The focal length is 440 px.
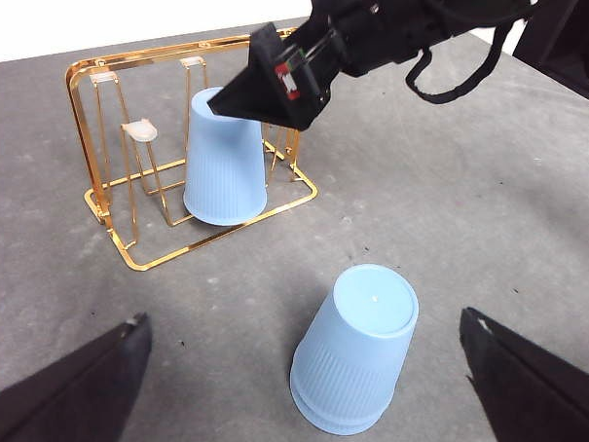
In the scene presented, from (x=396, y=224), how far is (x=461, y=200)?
0.109 m

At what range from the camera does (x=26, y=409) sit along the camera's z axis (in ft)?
0.258

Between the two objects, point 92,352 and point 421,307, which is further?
point 421,307

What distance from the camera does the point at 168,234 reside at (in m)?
0.462

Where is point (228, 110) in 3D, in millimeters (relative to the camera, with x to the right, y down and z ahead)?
(-49, -82, 331)

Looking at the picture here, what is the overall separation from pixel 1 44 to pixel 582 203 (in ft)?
2.718

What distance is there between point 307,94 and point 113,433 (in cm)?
23.9

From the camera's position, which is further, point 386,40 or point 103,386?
point 386,40

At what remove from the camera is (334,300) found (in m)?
0.284

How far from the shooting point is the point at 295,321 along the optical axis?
41.1 centimetres

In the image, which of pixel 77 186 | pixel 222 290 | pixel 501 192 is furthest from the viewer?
pixel 501 192

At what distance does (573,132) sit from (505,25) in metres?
0.551

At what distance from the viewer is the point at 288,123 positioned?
32.0cm

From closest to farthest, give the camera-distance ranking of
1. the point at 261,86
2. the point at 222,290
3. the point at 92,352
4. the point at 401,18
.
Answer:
the point at 92,352, the point at 401,18, the point at 261,86, the point at 222,290

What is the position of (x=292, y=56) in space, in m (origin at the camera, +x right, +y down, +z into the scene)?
(-0.001, -0.104, 0.281)

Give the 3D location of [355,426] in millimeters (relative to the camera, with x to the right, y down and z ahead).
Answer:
(47, 158, 340)

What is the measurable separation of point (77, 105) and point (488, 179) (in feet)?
1.643

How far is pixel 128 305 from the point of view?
0.401m

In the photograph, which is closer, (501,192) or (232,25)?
(501,192)

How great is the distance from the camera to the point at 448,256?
492 mm

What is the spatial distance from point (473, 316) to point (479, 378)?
15 millimetres

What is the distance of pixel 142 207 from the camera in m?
0.482

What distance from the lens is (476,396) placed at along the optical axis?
0.383m
